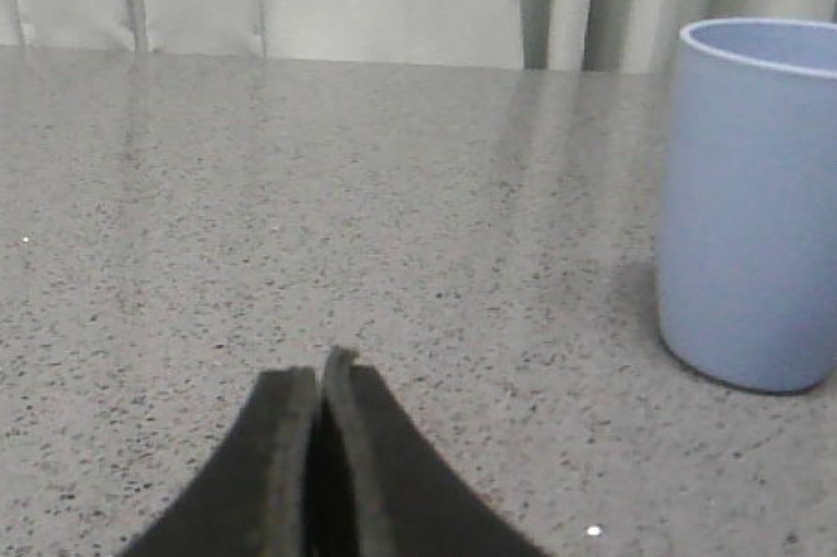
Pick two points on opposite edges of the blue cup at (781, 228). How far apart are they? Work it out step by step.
True span ≈ 12.2 cm
Endpoints: (765, 389), (802, 22)
Span in the image = √((802 - 765)² + (389 - 22)²) = 369 px
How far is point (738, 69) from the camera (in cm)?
25.1
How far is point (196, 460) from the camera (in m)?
0.249
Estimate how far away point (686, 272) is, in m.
0.290
